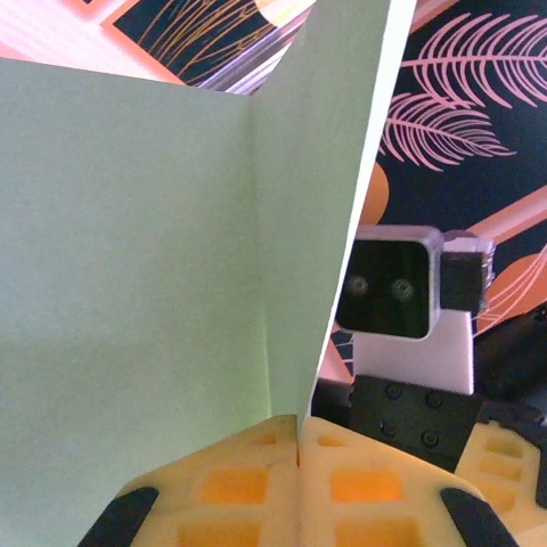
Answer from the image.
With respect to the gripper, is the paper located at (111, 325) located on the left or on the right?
Left.
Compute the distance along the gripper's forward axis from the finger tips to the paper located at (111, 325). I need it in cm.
About 5.8 centimetres.
